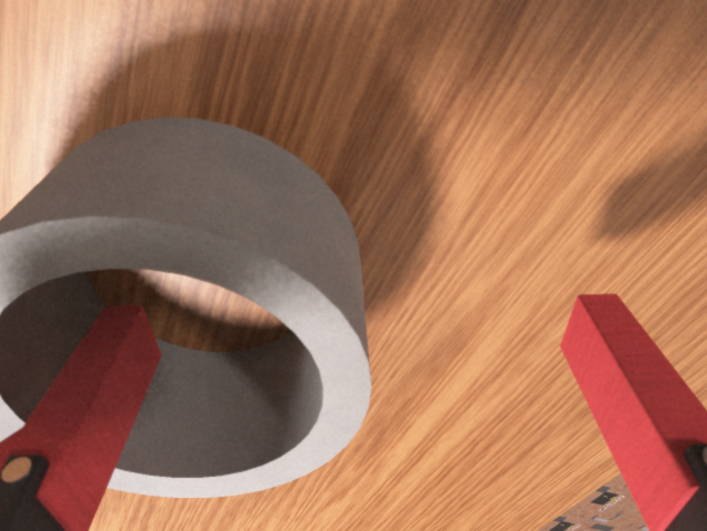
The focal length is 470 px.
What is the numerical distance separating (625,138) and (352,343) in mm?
93

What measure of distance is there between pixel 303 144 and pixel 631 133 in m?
0.088

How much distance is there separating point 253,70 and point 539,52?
0.069 m

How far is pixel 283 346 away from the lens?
6.51 inches

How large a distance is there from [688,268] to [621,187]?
0.045 m

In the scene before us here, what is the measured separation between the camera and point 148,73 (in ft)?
0.373

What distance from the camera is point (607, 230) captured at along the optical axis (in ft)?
0.484

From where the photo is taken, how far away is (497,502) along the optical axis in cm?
25.1

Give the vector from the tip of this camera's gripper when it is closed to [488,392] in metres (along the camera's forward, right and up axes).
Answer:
(0.068, 0.054, -0.035)

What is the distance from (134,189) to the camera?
0.297ft

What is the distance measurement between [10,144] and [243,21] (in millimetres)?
71

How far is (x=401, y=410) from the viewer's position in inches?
7.85

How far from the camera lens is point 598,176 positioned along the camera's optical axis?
13.6 cm

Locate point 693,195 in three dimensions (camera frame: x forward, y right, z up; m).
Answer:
(0.141, 0.100, 0.020)

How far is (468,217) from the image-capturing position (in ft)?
0.467

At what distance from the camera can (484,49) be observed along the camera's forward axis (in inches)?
4.48

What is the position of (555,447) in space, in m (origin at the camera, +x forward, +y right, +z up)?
(0.221, 0.093, -0.084)

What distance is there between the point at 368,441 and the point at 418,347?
63 mm

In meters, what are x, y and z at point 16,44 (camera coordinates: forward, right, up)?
(0.109, -0.078, 0.051)
